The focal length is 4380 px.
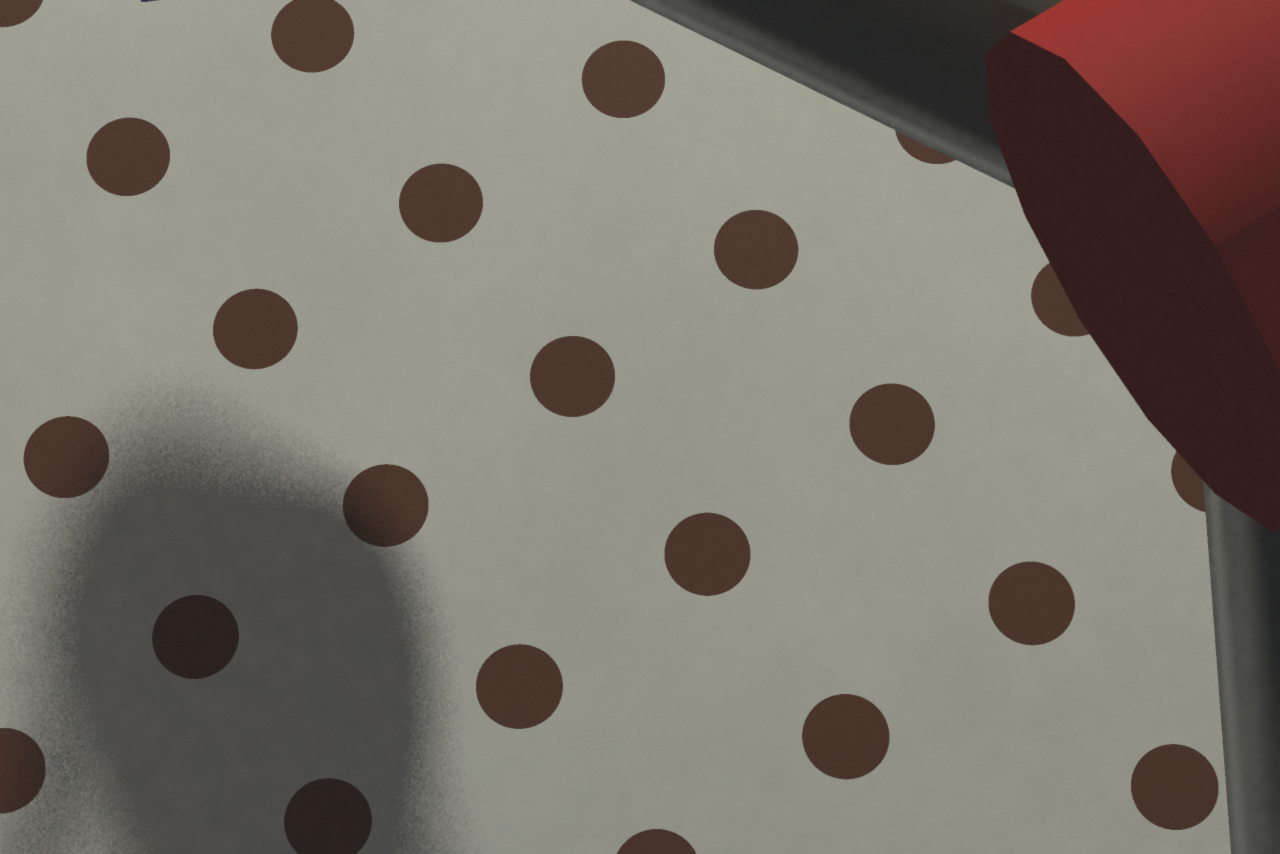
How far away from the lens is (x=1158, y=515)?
41.43 inches

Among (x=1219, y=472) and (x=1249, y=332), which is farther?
(x=1219, y=472)

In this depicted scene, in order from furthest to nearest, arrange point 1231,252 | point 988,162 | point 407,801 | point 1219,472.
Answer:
1. point 407,801
2. point 988,162
3. point 1219,472
4. point 1231,252

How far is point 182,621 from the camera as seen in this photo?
1.046m

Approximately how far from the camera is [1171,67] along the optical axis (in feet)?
1.389

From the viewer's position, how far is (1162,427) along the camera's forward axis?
1.533 ft

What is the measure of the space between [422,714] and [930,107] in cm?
56.1

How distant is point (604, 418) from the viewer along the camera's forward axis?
3.478 ft

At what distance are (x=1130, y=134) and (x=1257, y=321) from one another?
2.2cm

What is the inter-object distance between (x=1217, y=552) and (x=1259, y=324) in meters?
0.103

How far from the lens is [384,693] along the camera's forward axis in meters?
1.040

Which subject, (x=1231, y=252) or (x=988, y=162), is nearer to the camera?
(x=1231, y=252)

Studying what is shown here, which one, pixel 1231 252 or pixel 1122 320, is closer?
pixel 1231 252

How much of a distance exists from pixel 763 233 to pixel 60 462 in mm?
180

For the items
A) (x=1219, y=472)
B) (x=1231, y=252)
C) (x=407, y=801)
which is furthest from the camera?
(x=407, y=801)

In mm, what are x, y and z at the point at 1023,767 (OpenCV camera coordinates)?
(91, 80, 1034)

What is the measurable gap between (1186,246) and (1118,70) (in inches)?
0.72

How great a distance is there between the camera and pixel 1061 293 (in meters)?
1.069

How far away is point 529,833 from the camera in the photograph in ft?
3.380

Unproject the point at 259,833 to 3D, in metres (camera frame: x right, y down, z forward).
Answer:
(-0.090, 0.096, 1.030)

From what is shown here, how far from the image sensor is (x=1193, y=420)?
1.493 ft

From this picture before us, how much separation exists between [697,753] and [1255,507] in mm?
590

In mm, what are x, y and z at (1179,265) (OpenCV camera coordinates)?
(53, -16, 430)
